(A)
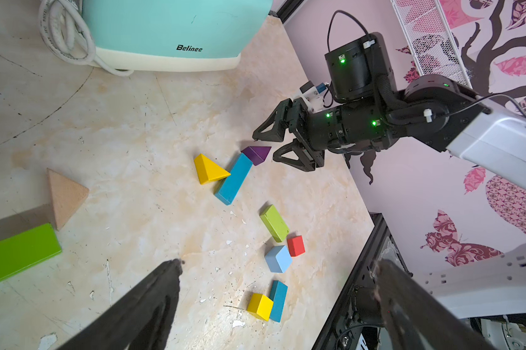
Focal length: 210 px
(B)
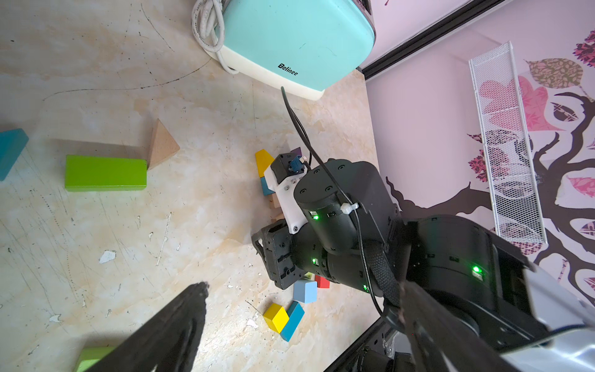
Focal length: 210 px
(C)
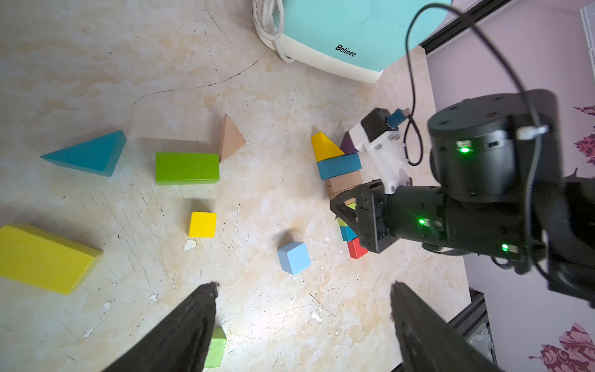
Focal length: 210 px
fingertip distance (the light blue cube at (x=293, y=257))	0.179 meters.
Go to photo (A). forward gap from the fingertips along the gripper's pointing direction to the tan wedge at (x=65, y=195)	0.106 meters.
